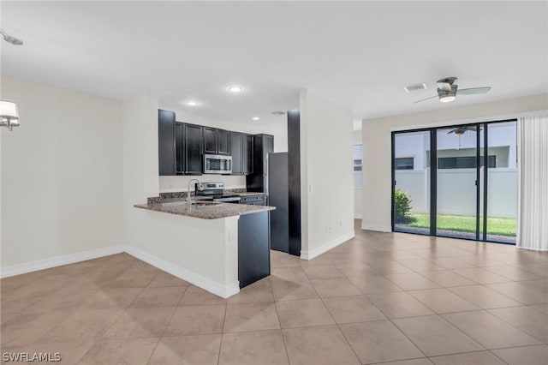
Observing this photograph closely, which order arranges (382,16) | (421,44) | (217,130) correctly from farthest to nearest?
(217,130) > (421,44) > (382,16)

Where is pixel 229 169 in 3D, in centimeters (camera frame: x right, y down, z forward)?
(-99, -30, 580)

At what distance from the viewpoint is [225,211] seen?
9.87 feet

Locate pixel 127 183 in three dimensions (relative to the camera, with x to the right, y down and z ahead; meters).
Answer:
(-2.51, 0.02, 4.41)

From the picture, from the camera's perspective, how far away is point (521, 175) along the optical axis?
177 inches

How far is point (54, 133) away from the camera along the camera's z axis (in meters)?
3.79

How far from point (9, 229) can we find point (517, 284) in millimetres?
6395

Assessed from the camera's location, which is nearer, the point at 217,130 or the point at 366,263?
the point at 366,263

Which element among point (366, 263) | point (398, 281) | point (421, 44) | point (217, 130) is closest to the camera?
point (421, 44)

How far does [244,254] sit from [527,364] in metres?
2.51

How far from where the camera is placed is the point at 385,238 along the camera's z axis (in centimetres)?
534

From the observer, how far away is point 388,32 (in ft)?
7.86

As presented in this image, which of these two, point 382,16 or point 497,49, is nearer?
point 382,16

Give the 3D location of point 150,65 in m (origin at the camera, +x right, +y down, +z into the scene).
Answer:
(-1.46, -1.38, 3.05)

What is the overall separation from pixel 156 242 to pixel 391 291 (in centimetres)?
318

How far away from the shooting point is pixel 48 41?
2500 mm

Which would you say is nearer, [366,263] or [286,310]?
[286,310]

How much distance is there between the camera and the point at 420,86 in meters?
3.85

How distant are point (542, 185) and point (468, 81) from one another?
7.77ft

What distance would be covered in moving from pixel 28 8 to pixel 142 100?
1929 mm

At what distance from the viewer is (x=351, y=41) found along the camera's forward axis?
8.36 ft

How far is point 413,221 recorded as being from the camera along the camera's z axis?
5820mm

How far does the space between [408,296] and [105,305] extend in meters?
3.17
